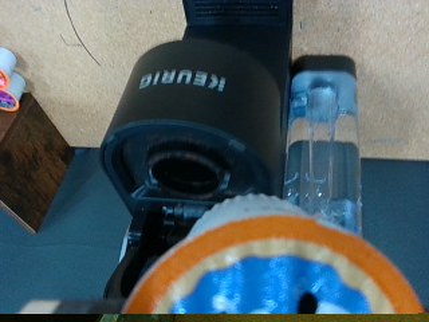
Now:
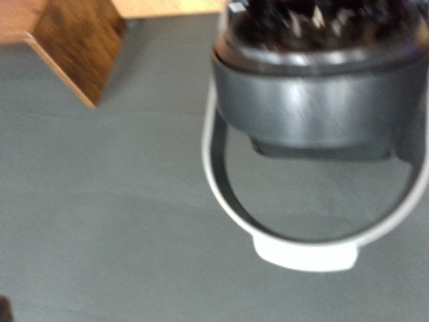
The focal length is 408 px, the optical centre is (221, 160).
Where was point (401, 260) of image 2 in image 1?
out of view
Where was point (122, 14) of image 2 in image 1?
[70, 144]
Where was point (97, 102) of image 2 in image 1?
[38, 227]
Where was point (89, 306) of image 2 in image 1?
out of view
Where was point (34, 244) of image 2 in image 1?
out of view
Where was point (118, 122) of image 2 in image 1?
[56, 251]
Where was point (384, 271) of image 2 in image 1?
out of view
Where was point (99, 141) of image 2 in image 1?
[37, 269]
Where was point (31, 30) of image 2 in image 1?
out of view
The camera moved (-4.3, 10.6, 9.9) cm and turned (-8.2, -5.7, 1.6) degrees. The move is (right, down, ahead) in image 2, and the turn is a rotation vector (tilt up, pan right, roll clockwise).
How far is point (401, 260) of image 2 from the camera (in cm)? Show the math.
In image 1: out of view, so can't triangulate
Depth by eye ≈ 41.0 cm
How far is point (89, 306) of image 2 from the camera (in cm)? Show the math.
In image 1: out of view, so can't triangulate
Depth by eye ≈ 45.3 cm
